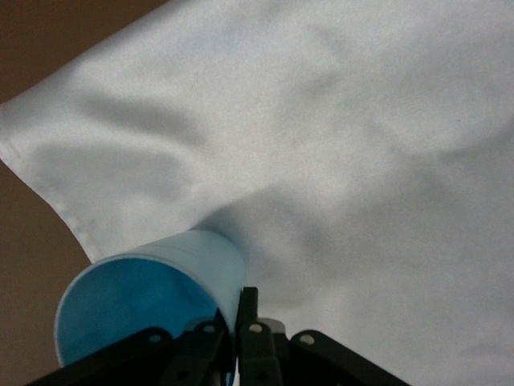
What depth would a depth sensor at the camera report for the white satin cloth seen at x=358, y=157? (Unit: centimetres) 18.0 centimetres
